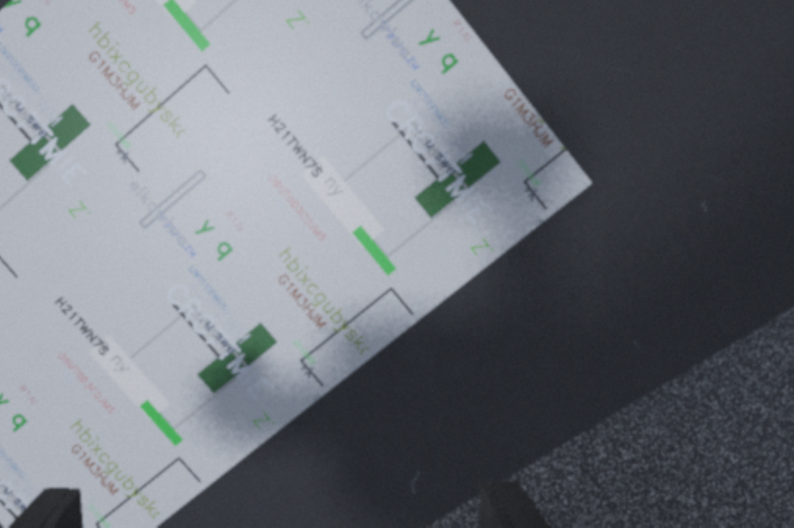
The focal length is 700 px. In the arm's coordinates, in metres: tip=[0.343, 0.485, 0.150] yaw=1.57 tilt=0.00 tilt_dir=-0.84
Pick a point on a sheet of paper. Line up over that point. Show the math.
Sheet of paper: at (168, 219)
Spot straight below the gripper: (301, 318)
Gap right in the picture ≈ -0.056 m
Gap up in the picture ≈ 0.044 m
Picture right, in the arm's axes = (cos(yaw), sin(yaw)) = (cos(1.57), sin(1.57)) = (0.001, 1.000)
Picture up, in the arm's axes = (-sin(yaw), cos(yaw)) = (-1.000, 0.001)
Move = gap right · picture right + gap up · picture up = -0.056 · (0.001, 1.000) + 0.044 · (-1.000, 0.001) = (-0.044, -0.056) m
Target = tip + move = (0.343, 0.485) + (-0.044, -0.056) = (0.299, 0.429) m
Distance to move = √((-0.044)² + (-0.056)²) = 0.071 m
Lined up to begin with (within 0.02 m)? 0.071 ≥ 0.02, so no
